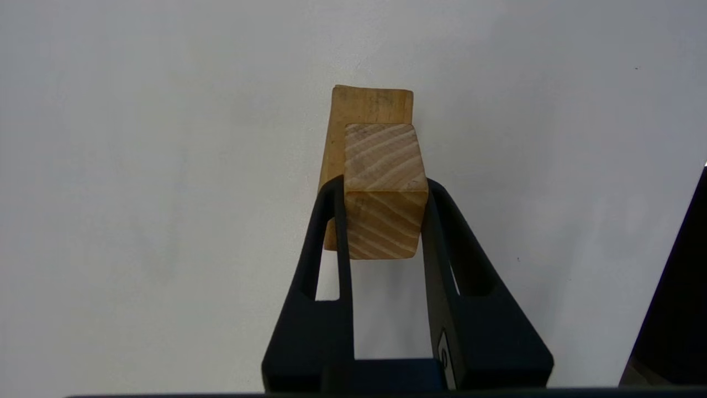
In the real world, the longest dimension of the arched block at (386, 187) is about 46 mm.
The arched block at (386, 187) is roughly 24 mm across.
